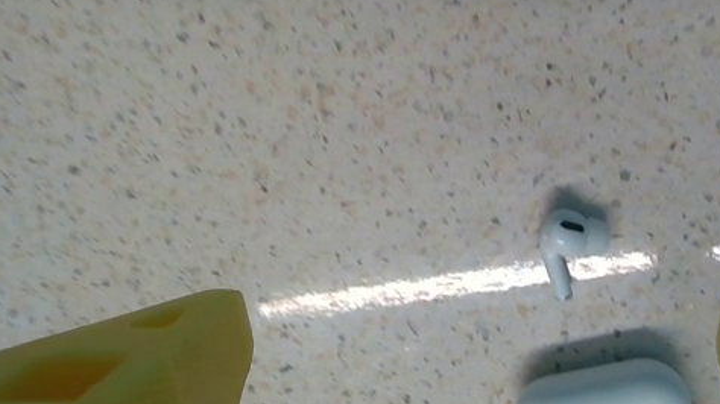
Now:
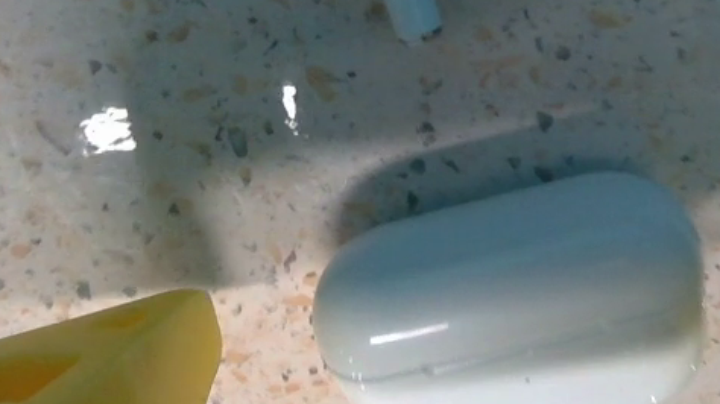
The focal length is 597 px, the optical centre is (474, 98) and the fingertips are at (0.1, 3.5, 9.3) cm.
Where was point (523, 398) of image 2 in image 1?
out of view
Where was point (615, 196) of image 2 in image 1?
[647, 369]
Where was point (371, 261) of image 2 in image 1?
[536, 395]
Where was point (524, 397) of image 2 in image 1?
out of view
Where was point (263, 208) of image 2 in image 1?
[491, 365]
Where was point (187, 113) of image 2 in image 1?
[466, 320]
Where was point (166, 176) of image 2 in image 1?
[452, 347]
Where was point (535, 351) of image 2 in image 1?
out of view
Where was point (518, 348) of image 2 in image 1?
out of view
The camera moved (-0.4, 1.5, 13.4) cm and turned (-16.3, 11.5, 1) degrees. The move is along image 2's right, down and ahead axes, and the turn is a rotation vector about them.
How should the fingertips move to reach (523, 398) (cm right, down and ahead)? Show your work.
In image 1: out of view, so can't triangulate
Estimated depth: about 8.9 cm
Right of the camera = (x - centre x) * depth / focal length = (523 - 474) * 8.9 / 597 = 0.7 cm
Down from the camera = (y - centre y) * depth / focal length = (398 - 98) * 8.9 / 597 = 4.5 cm
Offset = (right, down, depth) - fingertips = (0.7, 4.5, 8.9) - (0.1, 3.5, 9.3) = (0.6, 1.0, -0.4) cm
Between the fingers? yes
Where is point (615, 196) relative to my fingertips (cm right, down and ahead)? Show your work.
In image 1: (647, 369)
Lens distortion: small
Corrected for the turn = (647, 369) rotated by (16.3, -11.5, -1) degrees = (516, 175)
Parallax in x = 516 - 615 = -99 px
Pixels from centre = 516 - 474 = 42 px
Depth = (focal length * move right - pixels from centre * move ahead) / parallax = (597 * (-0.4) - 42 * 13.4) / (-99) = (-238.8 - 562.8) / (-99) = -801.6 / (-99) = 8.1 cm
Right of the camera = (x - centre x) * depth / focal length = (615 - 474) * 8.1 / 597 = 1.9 cm
Down from the camera = (y - centre y) * depth / focal length = (196 - 98) * 8.1 / 597 = 1.3 cm
Offset = (right, down, depth) - fingertips = (1.9, 1.3, 8.1) - (0.1, 3.5, 9.3) = (1.8, -2.2, -1.2) cm
Between the fingers? no
